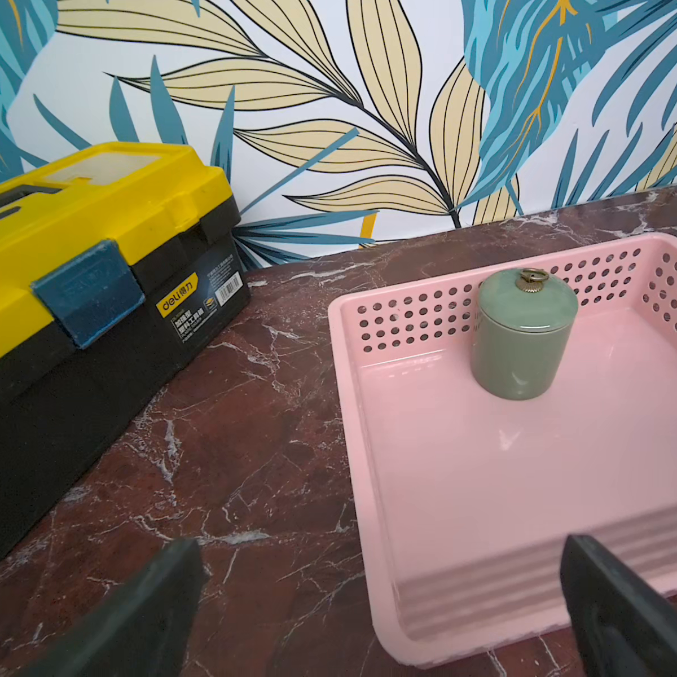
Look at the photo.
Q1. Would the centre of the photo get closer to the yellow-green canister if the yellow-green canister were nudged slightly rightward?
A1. No.

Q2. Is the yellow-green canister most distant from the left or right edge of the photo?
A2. Left.

